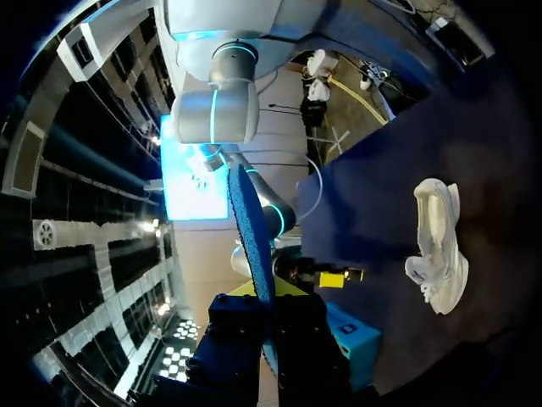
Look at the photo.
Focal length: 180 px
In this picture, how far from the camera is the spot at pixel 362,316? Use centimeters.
~50.0 cm

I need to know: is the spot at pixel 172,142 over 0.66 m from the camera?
yep

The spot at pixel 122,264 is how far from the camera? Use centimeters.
~370.3 cm

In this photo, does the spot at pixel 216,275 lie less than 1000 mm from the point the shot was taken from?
nope

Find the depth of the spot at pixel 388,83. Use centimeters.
~69.8 cm

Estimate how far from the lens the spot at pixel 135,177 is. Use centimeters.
~437.9 cm

